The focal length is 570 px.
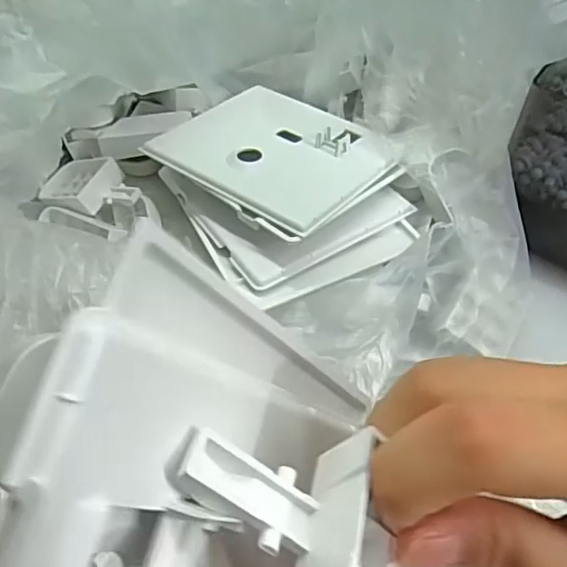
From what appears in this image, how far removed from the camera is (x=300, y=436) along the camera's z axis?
0.172m

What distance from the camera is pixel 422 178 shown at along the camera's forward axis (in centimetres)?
40.4

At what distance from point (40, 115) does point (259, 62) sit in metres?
0.245

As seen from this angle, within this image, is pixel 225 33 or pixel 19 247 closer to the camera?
pixel 19 247

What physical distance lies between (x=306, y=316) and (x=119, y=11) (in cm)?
23.0

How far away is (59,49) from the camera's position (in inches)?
12.71

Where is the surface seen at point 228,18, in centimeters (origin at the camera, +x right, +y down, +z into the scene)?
(-4.5, -21.7, 46.7)

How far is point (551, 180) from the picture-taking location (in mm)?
395

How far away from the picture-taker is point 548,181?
1.301 ft

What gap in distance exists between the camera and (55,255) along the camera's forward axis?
0.356 m

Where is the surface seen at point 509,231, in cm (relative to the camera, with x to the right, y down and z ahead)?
(14.8, -3.4, 37.3)

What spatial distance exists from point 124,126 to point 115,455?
1.394 feet

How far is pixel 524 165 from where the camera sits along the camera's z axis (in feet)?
1.308

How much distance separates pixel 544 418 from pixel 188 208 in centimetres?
34.6

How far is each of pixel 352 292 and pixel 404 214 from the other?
90mm

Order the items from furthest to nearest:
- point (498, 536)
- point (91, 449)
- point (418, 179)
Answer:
point (418, 179) > point (498, 536) > point (91, 449)

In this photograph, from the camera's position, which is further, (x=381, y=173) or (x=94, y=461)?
(x=381, y=173)

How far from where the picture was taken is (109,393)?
0.370 feet

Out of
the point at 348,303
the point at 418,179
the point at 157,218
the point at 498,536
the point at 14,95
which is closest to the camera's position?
the point at 498,536

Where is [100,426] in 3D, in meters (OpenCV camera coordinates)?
(-0.035, 0.028, 0.110)

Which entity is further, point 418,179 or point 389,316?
point 418,179

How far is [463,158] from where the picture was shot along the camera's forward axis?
0.410m

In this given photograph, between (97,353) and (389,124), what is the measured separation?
35.7 centimetres
